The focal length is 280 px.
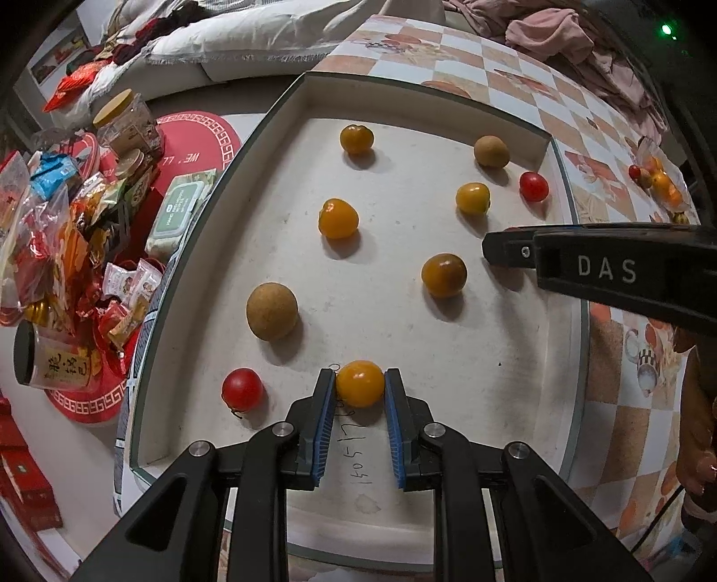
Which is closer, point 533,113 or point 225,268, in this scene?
point 225,268

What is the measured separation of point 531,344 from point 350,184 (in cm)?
14.7

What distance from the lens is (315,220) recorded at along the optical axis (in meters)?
0.154

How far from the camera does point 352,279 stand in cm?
14.4

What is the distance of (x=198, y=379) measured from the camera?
128mm

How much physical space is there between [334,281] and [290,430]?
0.275 ft

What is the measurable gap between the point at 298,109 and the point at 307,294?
0.156 m

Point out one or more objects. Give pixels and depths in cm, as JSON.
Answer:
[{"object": "white shallow tray", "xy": [485, 395], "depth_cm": 12.9}, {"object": "yellow tomato", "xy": [359, 383], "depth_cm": 11.2}]

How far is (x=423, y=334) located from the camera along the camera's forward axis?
137 millimetres

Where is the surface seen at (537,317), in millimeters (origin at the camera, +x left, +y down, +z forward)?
(-106, 7, 143)

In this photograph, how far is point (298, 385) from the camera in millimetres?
128

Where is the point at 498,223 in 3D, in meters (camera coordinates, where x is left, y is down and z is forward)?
(-0.089, -0.054, 0.159)

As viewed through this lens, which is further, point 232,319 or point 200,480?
point 232,319

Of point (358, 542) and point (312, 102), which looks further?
point (312, 102)

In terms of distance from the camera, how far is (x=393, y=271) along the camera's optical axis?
0.478ft

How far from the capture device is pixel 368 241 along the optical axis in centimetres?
15.0

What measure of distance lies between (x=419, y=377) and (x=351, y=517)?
0.082 meters

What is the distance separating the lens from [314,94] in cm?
17.7
